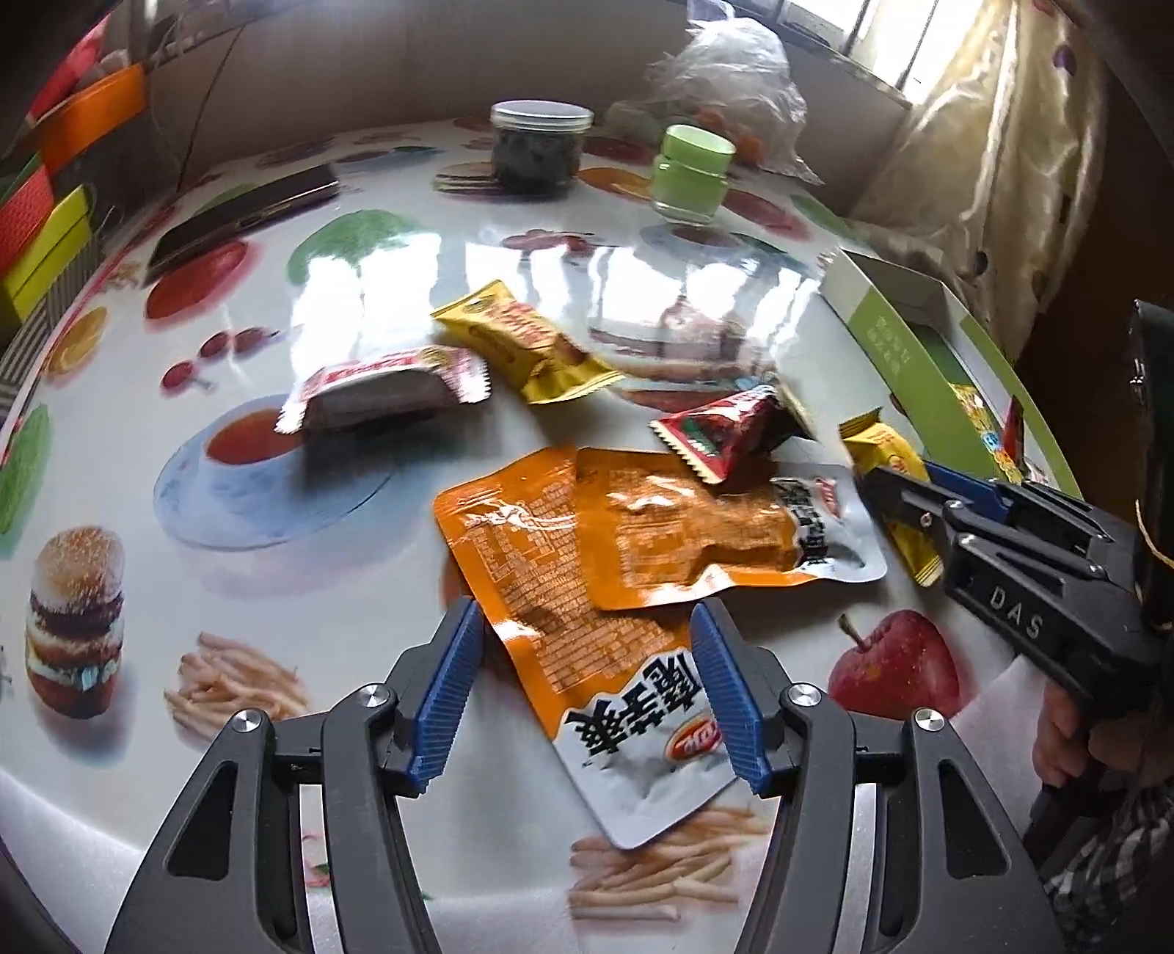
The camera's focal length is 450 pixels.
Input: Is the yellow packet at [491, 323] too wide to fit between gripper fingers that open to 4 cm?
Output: No
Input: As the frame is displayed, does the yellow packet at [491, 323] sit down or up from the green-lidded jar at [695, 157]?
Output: down
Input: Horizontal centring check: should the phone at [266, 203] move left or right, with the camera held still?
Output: right
